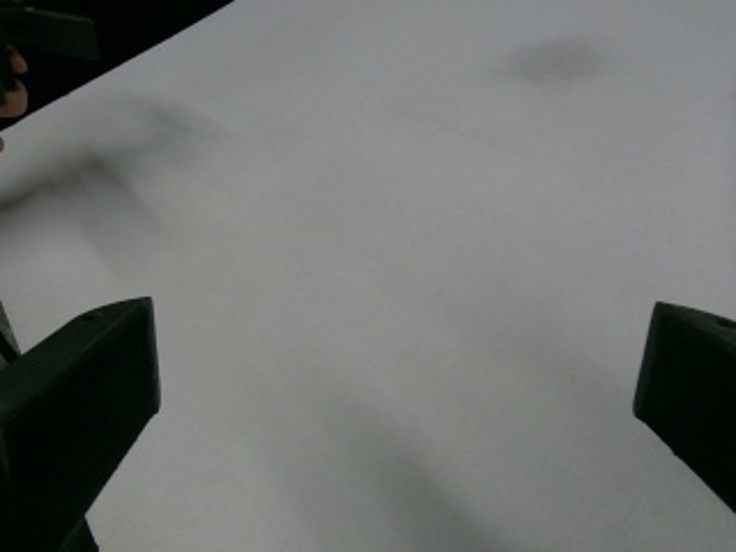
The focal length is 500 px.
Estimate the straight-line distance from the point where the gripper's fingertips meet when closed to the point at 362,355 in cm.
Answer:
9.8

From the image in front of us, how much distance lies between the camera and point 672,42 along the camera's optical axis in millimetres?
292

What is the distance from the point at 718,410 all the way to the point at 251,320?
19.1cm

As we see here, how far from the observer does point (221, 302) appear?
0.248m

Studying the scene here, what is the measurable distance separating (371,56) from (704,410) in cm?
35.4

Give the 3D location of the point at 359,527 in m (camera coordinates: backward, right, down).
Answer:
(-0.164, -0.003, 0.083)

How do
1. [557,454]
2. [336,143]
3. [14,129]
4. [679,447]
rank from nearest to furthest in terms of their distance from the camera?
[679,447] → [557,454] → [336,143] → [14,129]

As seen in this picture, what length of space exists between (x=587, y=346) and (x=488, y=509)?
6.9 centimetres

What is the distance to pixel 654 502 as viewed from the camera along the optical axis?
0.150m

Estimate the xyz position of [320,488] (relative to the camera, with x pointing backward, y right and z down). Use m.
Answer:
(-0.176, -0.017, 0.075)

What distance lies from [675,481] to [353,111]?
26.8 cm

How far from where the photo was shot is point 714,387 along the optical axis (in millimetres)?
79

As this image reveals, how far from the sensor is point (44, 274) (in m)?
0.302

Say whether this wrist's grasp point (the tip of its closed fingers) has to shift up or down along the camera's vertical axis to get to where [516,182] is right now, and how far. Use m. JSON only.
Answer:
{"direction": "up", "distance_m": 0.052}

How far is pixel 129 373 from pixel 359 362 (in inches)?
5.16

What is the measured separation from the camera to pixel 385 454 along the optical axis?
0.178 m

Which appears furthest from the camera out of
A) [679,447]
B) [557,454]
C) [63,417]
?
[557,454]

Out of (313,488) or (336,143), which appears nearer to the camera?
(313,488)

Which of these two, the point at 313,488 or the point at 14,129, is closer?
the point at 313,488

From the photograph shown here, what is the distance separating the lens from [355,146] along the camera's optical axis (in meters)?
0.305

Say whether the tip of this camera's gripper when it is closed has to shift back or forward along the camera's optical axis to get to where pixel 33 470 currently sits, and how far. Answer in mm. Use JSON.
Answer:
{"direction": "back", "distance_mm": 55}

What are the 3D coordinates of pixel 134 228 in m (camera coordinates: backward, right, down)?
(-0.309, -0.148, -0.030)

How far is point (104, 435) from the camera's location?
2.88 inches

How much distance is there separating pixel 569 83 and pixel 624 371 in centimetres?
18.6

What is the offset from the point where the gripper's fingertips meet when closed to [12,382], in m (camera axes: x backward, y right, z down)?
(0.052, -0.049, 0.007)

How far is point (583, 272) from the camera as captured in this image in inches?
8.14
